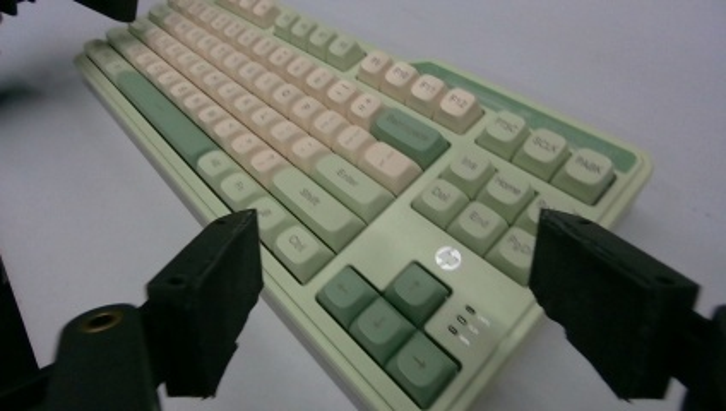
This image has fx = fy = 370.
The extra depth of point (516, 53) over the arrow keys at pixel (386, 319) is 126 millimetres.
Of the pair point (317, 315) and point (237, 156), the one farther out is point (237, 156).
The distance between the lens and point (454, 339) is 130 millimetres.
The camera's distance to point (333, 142) comes out to 190 millimetres.
Along the camera's viewing axis, point (360, 108) is 193 millimetres out.
The real-world distance between the arrow keys at pixel (386, 319) and point (454, 339) is approximately 25 millimetres.
